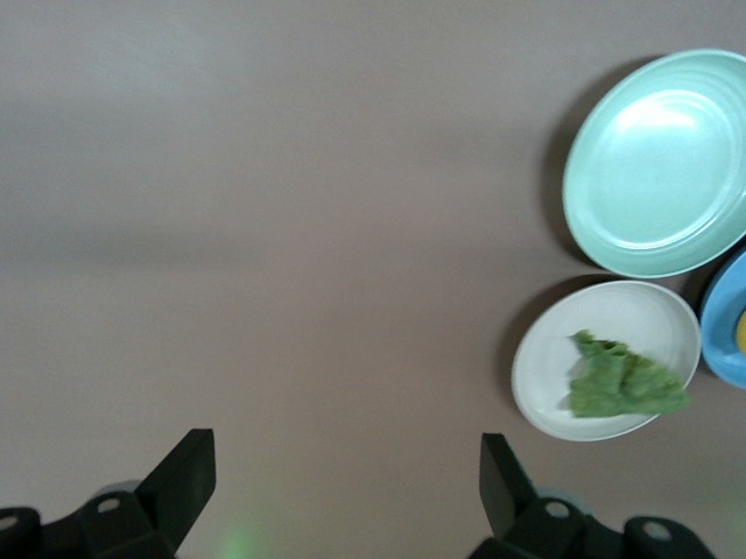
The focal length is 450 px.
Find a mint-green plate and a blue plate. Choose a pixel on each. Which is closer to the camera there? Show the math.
Mint-green plate: pixel (654, 195), depth ≈ 42.3 cm
Blue plate: pixel (724, 305), depth ≈ 46.7 cm
Compare the depths: 42.3 < 46.7
Closer to the camera: mint-green plate
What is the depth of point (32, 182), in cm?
40.4
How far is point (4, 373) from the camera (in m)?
0.48
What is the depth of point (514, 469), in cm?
12.3
